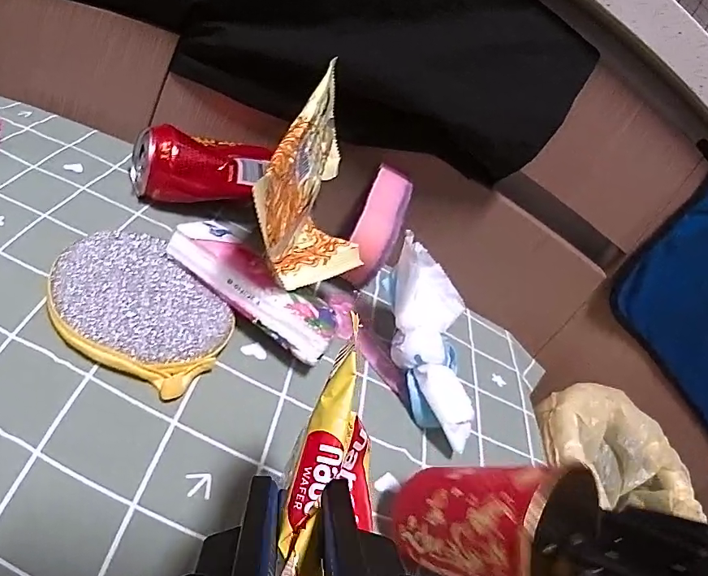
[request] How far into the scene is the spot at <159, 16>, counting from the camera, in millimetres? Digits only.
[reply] 358
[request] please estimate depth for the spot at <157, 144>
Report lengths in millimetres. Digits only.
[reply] 319
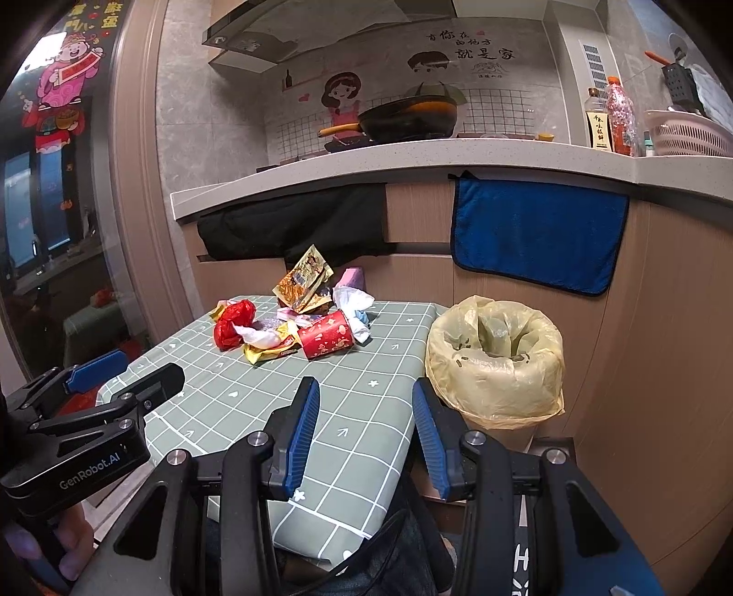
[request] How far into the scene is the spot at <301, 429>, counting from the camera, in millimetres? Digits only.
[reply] 88
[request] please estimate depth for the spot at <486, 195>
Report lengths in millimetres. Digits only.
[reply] 473
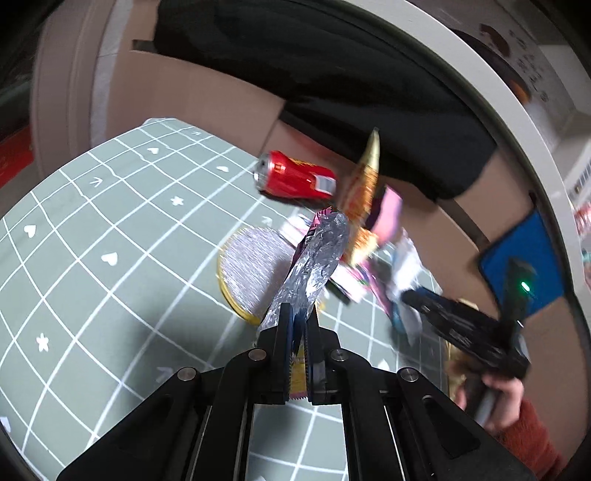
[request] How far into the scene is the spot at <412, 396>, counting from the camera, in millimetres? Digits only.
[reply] 54
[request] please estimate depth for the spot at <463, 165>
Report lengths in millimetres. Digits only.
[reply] 247
